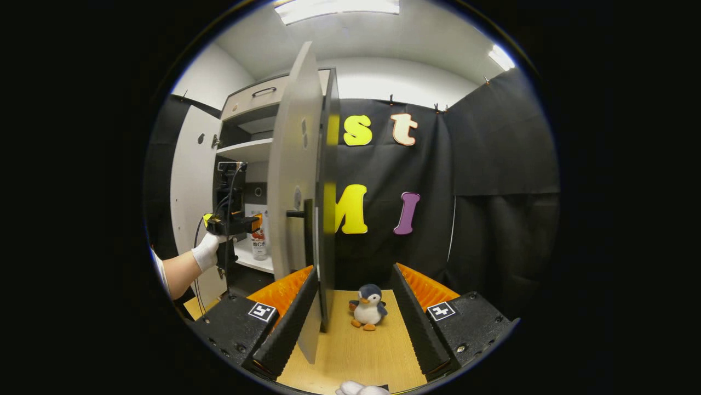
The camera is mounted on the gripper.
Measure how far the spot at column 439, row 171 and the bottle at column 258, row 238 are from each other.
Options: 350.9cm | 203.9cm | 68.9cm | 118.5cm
118.5cm
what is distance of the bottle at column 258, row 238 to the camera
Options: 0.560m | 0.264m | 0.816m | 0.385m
0.560m
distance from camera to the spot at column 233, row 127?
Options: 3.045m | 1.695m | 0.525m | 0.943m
0.525m
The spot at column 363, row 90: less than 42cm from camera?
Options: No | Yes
No
